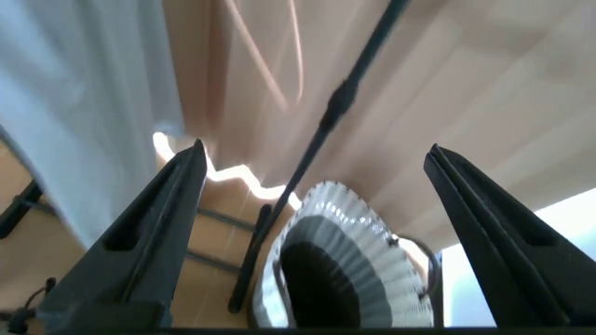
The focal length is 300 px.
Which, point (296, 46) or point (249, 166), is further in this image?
point (249, 166)

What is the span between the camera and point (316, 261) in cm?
100.1

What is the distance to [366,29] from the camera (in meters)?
0.652

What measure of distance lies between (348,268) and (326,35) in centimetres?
67.0

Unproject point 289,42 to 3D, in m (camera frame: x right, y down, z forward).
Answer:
(-0.015, -0.294, 0.727)

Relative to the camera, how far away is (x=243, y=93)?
2.948 feet

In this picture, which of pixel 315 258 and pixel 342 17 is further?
pixel 315 258

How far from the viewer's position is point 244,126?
40.43 inches

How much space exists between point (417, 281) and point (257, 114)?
0.647 metres

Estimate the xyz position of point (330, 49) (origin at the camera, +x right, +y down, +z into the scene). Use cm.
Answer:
(8.2, -27.5, 72.3)

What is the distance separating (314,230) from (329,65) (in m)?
0.493

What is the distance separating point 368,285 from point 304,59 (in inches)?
25.29

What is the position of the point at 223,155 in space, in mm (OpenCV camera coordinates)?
(-280, -36, 1176)

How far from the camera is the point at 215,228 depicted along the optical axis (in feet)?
3.409

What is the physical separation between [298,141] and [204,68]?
0.375m

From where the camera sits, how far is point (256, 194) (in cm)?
115.0

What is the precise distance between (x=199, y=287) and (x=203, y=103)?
58.0 centimetres

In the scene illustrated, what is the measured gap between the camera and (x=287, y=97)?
0.874 m

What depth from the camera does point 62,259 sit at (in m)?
0.882

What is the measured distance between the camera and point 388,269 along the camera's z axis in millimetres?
788

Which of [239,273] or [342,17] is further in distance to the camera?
[239,273]
